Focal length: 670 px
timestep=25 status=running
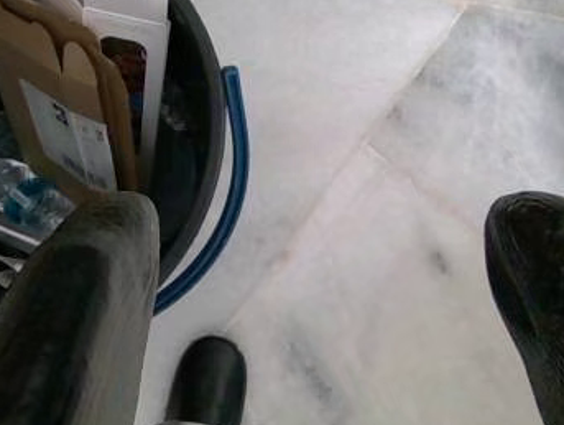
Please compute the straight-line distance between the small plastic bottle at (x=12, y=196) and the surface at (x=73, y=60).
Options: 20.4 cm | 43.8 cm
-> 20.4 cm
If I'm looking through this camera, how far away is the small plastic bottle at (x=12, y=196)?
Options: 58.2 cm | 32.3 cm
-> 58.2 cm
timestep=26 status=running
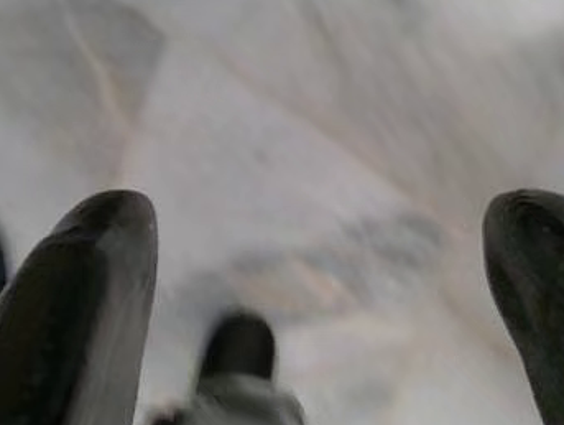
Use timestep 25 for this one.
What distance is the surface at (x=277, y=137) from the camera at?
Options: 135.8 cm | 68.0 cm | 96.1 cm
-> 68.0 cm
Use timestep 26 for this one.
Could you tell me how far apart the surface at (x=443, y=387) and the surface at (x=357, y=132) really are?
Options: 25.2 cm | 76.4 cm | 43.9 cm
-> 25.2 cm
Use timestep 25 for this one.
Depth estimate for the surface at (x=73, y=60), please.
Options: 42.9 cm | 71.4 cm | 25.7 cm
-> 42.9 cm
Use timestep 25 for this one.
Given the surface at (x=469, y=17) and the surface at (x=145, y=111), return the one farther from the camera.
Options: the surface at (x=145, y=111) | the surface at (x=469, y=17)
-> the surface at (x=469, y=17)
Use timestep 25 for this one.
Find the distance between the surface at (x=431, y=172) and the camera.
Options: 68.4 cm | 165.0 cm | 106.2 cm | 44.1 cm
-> 68.4 cm
